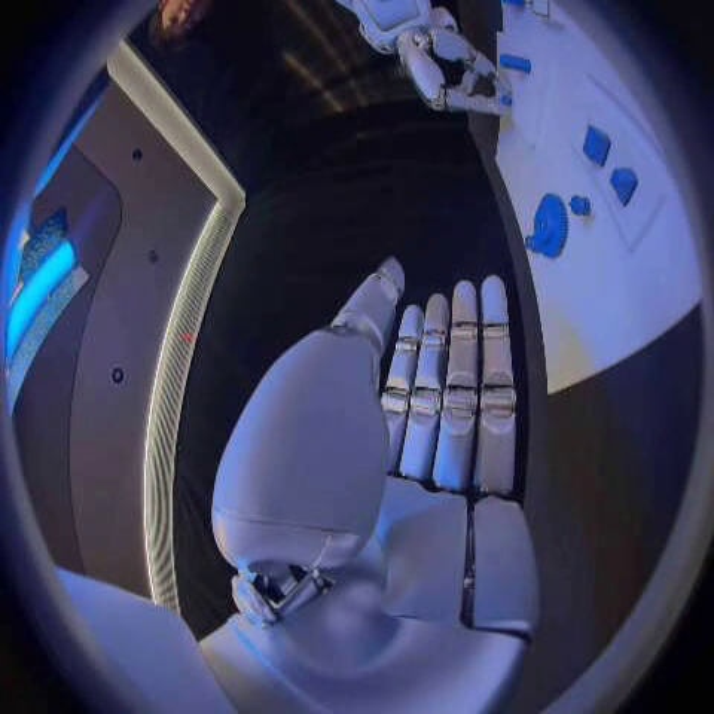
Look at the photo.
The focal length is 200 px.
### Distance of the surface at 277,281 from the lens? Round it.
Roughly 103 cm from the viewpoint.

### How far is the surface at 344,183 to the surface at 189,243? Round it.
Best guess: 133 cm.

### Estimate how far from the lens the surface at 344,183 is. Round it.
Around 107 cm.

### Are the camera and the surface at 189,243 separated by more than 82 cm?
yes

